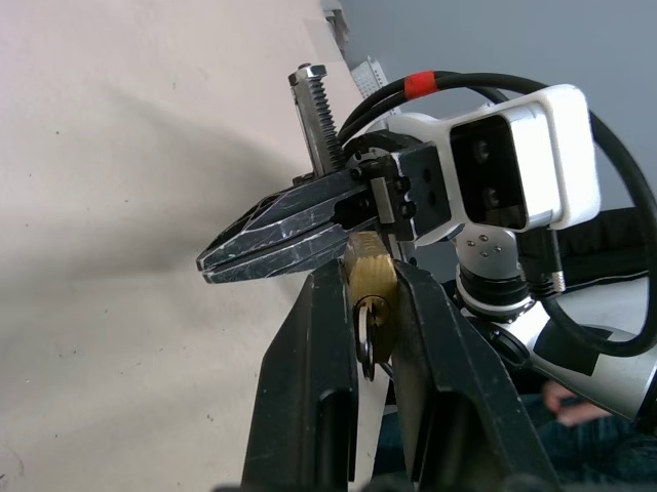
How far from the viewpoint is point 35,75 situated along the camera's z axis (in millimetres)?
168

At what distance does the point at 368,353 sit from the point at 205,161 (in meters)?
0.20

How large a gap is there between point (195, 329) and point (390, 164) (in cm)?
12.4

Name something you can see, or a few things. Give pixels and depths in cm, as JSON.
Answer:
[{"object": "brass padlock", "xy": [366, 280], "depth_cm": 8.7}]

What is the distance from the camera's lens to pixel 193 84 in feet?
0.86

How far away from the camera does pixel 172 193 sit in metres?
0.21

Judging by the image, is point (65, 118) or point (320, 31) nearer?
point (65, 118)

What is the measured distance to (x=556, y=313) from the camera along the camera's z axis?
188mm

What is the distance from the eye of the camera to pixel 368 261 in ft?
0.29

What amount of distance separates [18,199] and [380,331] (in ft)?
0.47

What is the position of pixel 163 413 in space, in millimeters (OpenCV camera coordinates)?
(-70, 71, 170)

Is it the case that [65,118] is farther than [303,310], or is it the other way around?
[65,118]

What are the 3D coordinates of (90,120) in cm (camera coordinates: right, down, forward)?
(-11.0, -5.9, 18.5)

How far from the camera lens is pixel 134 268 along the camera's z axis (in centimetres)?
17.9

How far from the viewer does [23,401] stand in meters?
0.13

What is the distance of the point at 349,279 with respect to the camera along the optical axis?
8.7cm

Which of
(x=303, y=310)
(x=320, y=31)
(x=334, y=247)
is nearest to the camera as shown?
(x=303, y=310)

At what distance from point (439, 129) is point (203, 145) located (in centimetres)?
15.6
